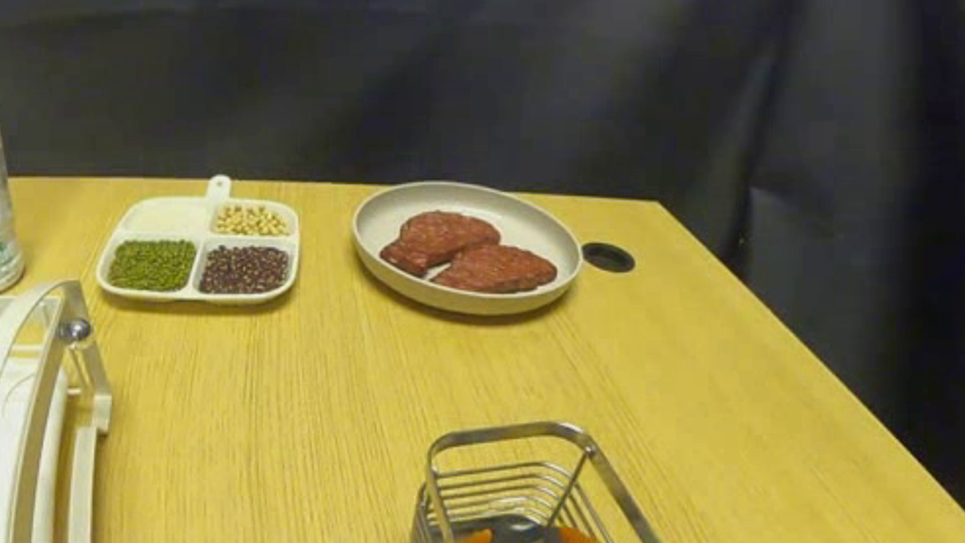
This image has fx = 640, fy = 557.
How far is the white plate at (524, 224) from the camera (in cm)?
60.6
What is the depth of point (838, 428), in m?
0.48
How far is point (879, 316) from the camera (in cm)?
90.8
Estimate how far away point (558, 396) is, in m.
0.45
